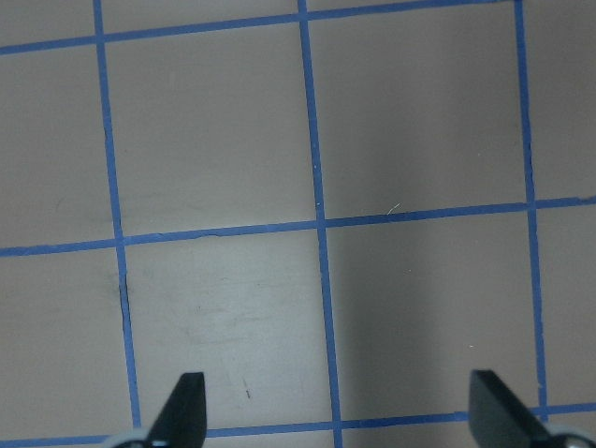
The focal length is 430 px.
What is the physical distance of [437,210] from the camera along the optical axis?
1.642 feet

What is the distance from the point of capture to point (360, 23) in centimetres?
49.8

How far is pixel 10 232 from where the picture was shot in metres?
0.528

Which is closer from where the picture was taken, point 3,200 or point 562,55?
point 562,55

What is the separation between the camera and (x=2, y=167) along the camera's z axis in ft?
1.725

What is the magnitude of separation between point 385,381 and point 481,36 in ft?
1.362

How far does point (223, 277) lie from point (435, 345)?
26.2 cm

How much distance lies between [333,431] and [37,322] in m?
0.381

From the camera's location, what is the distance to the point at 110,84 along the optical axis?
516 mm

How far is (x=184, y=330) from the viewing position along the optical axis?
0.521 metres

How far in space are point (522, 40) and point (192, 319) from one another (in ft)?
1.646

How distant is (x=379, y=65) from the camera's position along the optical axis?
1.636 feet

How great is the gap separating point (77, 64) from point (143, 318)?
31.3cm

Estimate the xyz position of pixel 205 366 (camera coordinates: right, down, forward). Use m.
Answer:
(-0.111, 0.171, 0.521)

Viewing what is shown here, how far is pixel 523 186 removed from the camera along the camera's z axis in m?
0.494

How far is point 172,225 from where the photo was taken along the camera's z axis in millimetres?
518

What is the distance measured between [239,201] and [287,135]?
95mm

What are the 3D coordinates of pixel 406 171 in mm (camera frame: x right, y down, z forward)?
(126, -61, 501)

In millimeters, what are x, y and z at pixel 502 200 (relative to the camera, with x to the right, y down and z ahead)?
(236, -28, 496)

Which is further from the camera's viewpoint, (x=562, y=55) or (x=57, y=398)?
(x=57, y=398)
